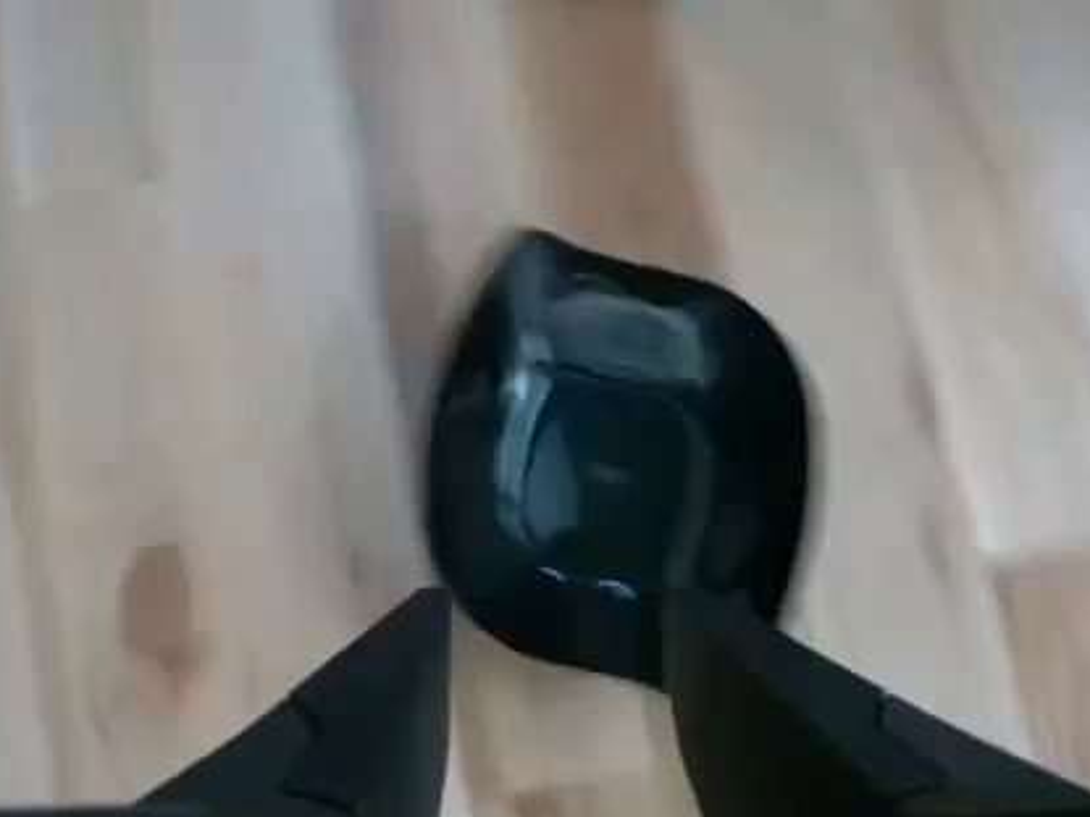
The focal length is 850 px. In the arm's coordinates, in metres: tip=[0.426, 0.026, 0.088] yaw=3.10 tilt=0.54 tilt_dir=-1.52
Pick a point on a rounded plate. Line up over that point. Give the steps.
Rounded plate: pixel (618, 487)
Spot straight below the gripper: (560, 622)
Error right in the picture ≈ 0.012 m
Error up in the picture ≈ 0.028 m
Picture right, in the arm's axes = (cos(yaw), sin(yaw)) = (cos(3.10), sin(3.10)) = (-0.999, 0.042)
Picture up, in the arm's axes = (-sin(yaw), cos(yaw)) = (-0.042, -0.999)
Move = error right * picture right + error up * picture up = 0.012 * (-0.999, 0.042) + 0.028 * (-0.042, -0.999) = (-0.013, -0.027) m
Target = tip + move = (0.426, 0.026) + (-0.013, -0.027) = (0.413, -0.001) m
Length of the move = sqrt((-0.013)^2 + (-0.027)^2) = 0.030 m
Lined up to begin with (within 0.02 m)? 0.030 >= 0.02, so no
